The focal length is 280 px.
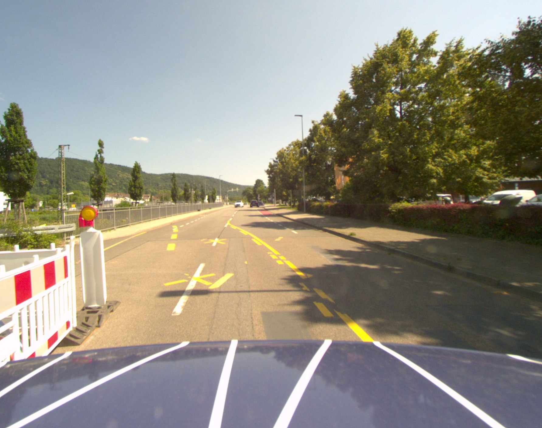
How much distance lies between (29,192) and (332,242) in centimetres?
1324

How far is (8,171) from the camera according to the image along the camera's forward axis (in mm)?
10310

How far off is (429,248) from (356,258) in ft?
7.97

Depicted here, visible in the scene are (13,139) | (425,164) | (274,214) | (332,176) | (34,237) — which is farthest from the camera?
(274,214)

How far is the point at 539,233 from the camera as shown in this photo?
7819 millimetres

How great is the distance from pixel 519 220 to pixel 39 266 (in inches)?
411

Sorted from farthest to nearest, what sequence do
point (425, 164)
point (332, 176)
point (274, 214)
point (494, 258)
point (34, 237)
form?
1. point (274, 214)
2. point (332, 176)
3. point (425, 164)
4. point (34, 237)
5. point (494, 258)

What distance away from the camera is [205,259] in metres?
7.98

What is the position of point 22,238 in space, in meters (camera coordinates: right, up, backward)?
(-8.90, -0.92, -8.82)

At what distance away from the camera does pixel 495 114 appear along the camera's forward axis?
27.1ft

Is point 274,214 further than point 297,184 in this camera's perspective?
No

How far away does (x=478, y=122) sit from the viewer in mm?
8737

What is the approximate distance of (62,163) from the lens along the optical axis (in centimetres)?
3141

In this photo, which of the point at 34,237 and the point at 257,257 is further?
the point at 34,237

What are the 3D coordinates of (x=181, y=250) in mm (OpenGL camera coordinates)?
(-3253, -1290, -9520)

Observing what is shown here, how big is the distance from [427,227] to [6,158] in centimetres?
1763

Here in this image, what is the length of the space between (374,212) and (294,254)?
8.20 metres

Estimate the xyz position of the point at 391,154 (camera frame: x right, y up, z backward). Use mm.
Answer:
(6069, 3136, -15294)

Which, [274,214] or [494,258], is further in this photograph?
[274,214]

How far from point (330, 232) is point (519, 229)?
640 centimetres

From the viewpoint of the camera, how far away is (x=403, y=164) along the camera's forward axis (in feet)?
48.7

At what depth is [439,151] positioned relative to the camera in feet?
51.4

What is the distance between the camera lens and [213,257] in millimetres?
8189
